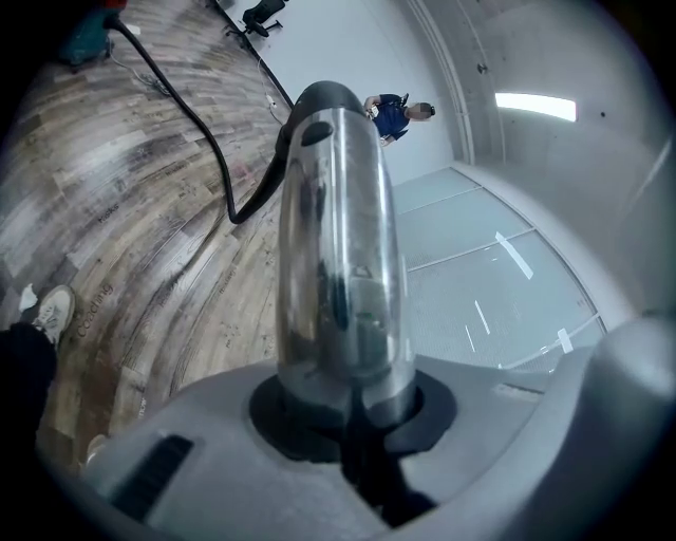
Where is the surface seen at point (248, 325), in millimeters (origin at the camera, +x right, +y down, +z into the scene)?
(-486, 279, 726)

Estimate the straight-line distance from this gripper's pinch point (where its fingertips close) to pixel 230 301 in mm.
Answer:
797

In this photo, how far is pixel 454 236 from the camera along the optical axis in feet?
5.30

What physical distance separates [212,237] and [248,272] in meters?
0.27

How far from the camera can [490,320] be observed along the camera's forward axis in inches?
38.50

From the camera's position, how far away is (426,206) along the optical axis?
2153 millimetres

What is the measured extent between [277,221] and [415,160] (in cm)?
306.0

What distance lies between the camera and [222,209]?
28.83 inches

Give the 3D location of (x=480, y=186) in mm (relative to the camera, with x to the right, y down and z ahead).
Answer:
(2116, -1326, 1884)

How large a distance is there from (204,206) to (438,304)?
1.78 metres

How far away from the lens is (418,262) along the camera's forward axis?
1.64 m

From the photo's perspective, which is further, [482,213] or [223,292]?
[482,213]

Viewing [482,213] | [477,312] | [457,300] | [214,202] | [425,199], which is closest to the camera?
[214,202]

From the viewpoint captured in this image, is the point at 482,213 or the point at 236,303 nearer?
the point at 236,303

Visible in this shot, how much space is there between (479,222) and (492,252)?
1.626 feet

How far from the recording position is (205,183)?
645mm

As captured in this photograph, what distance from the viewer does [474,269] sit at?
1.28m

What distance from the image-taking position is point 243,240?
837mm

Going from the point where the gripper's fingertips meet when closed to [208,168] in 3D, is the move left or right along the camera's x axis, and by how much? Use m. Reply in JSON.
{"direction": "left", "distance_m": 0.785}

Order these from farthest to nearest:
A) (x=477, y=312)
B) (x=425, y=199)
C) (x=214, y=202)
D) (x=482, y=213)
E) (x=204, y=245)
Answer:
(x=425, y=199), (x=482, y=213), (x=477, y=312), (x=214, y=202), (x=204, y=245)

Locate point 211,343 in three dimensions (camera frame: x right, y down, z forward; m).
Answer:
(-0.555, 0.305, 0.527)

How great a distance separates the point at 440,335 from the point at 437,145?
11.398ft

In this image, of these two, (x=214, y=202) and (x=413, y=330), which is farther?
(x=413, y=330)

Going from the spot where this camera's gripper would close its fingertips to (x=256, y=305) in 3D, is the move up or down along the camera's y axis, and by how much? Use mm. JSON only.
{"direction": "down", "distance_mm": 137}

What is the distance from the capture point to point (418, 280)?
151.7cm

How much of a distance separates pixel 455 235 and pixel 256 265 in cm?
198.6

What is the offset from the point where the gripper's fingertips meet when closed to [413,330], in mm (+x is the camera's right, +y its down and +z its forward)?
(579, 447, 1148)
